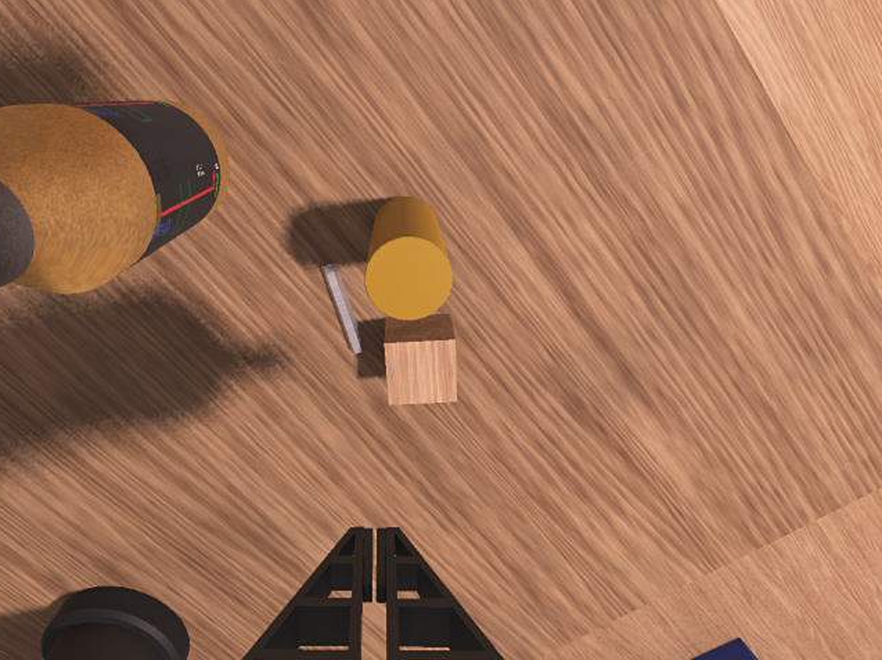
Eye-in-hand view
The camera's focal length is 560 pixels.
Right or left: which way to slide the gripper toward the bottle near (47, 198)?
left
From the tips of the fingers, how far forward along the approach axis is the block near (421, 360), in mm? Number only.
112
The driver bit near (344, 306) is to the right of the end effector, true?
nope
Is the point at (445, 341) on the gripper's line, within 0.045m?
yep
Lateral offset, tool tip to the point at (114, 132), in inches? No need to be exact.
3 left
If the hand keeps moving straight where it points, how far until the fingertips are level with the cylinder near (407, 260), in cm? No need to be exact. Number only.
7
